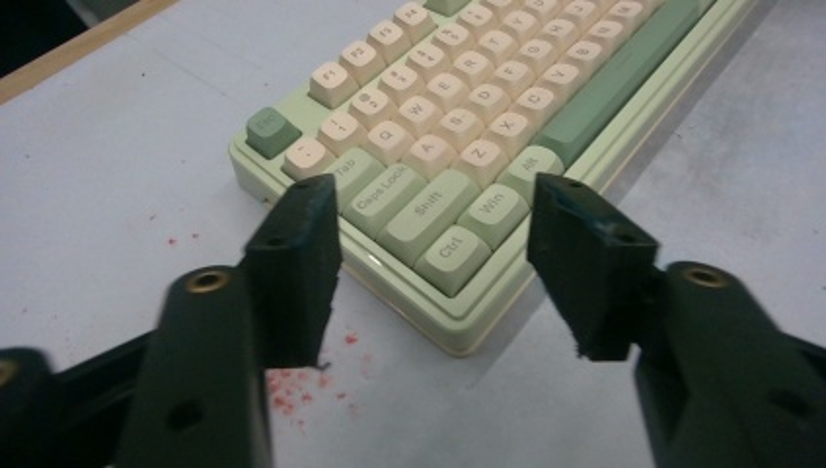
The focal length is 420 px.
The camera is 6.0 inches above the tabletop.
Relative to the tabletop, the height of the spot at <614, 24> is 1.2 inches.
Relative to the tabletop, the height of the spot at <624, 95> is 0.9 inches.
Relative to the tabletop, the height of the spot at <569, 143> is 1.1 inches.
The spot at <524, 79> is 1.1 inches above the tabletop.
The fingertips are 2.6 inches off the tabletop.
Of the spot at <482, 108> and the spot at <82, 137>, the spot at <482, 108> is higher.
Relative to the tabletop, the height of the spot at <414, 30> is 1.4 inches.
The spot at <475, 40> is 1.2 inches above the tabletop.
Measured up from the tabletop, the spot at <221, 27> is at 0.0 inches.
